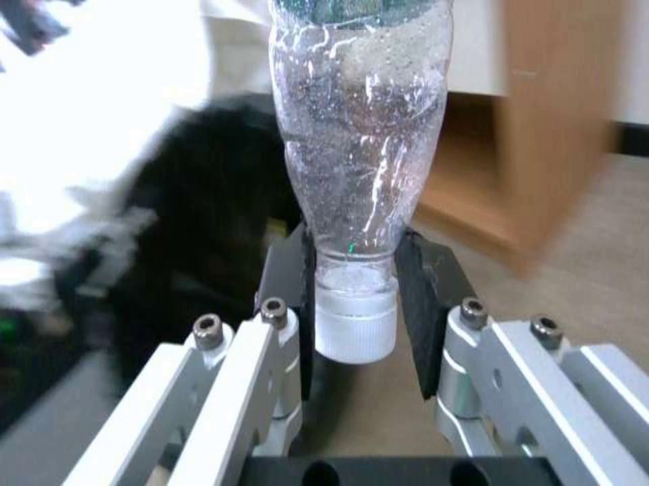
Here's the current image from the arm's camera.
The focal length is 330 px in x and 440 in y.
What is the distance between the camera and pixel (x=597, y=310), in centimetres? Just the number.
51.1

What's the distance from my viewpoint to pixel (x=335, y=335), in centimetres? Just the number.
12.0

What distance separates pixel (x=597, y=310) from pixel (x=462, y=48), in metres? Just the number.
0.372

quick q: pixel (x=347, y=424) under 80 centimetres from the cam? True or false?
true

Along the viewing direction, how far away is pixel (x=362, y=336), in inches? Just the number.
4.7

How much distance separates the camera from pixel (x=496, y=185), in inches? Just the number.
26.1

